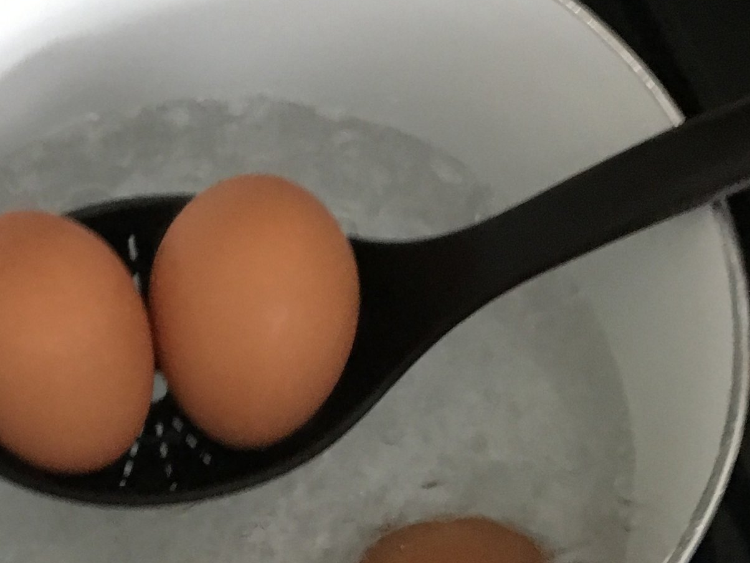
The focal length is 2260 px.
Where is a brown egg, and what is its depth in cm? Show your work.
Location: (254, 307)
Edge pixels: (245, 444), (260, 176)
Span in pixels = √((260 - 245)² + (444 - 176)²) = 268 px
True span ≈ 6.0 cm
Depth = focal length · true span / span in pixels = 2260 · 6.0 / 268 = 50.6 cm
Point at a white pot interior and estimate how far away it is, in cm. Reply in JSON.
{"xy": [208, 48], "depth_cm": 55.0}
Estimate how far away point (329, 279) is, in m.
0.51
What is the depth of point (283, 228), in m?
0.50
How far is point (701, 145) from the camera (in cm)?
46.9
